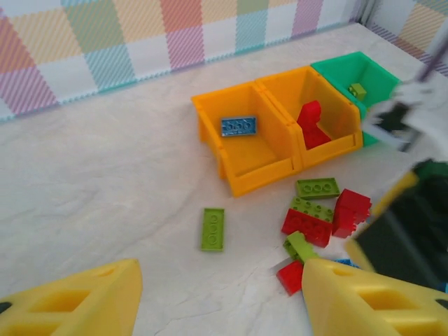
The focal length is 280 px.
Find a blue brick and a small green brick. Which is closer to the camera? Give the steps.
Blue brick: pixel (243, 125), depth ≈ 49.8 cm
Small green brick: pixel (318, 188), depth ≈ 43.7 cm
Compare the depths: 43.7 < 49.8
Closer: small green brick
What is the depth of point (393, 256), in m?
0.188
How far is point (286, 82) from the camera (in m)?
0.517
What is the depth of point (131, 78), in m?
0.628
